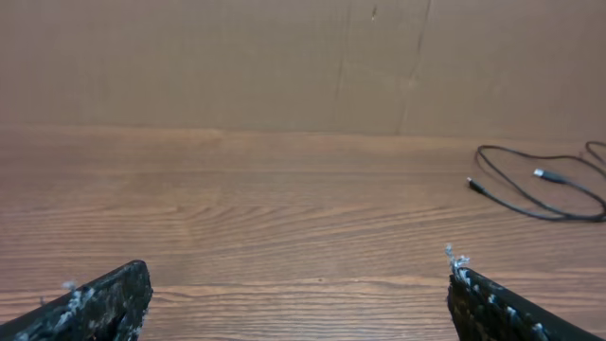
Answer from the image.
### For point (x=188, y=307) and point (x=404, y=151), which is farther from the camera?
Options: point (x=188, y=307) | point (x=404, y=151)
point (x=404, y=151)

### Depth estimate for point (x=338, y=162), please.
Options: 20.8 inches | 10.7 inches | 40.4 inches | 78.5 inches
20.8 inches

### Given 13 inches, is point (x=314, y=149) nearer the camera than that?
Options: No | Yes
No

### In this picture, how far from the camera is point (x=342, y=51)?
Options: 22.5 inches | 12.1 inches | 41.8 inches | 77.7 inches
22.5 inches

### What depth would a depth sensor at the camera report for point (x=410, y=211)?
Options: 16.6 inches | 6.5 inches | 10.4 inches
16.6 inches

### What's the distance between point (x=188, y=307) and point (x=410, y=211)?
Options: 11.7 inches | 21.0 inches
11.7 inches

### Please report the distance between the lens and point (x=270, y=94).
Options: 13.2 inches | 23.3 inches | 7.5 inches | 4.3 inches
23.3 inches

